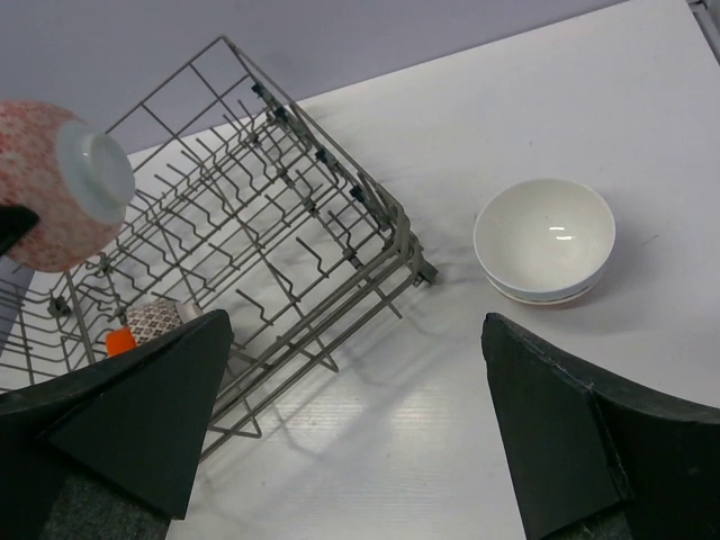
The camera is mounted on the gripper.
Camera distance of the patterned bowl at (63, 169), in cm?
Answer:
25.8 cm
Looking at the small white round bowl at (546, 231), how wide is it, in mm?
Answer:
115 mm
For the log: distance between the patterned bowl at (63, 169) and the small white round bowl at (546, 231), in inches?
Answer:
15.9 in
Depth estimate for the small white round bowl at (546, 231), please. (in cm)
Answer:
44.4 cm
